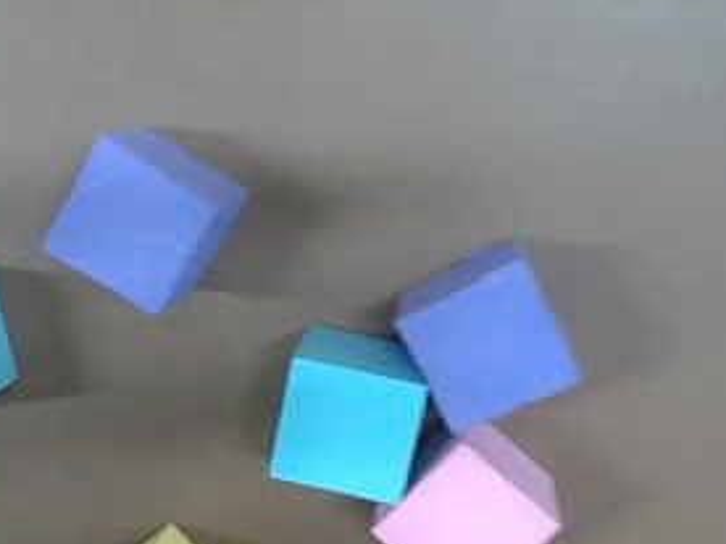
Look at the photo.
<question>The spot at column 629, row 69 and the spot at column 416, row 495: distance?
[a] 9.2 centimetres [b] 33.0 centimetres [c] 14.1 centimetres [d] 21.6 centimetres</question>
<answer>[d] 21.6 centimetres</answer>
<question>If I'm looking through this camera, how far away is the spot at column 629, row 69?
[a] 22.4 centimetres [b] 46.1 centimetres</question>
<answer>[b] 46.1 centimetres</answer>
<question>Distance between the spot at column 345, row 248 and the spot at column 395, row 295 please
[a] 6.3 centimetres [b] 3.3 centimetres</question>
<answer>[b] 3.3 centimetres</answer>
<question>does the spot at column 395, row 295 exceed 110 centimetres in distance from the camera
[a] No [b] Yes</question>
<answer>[a] No</answer>
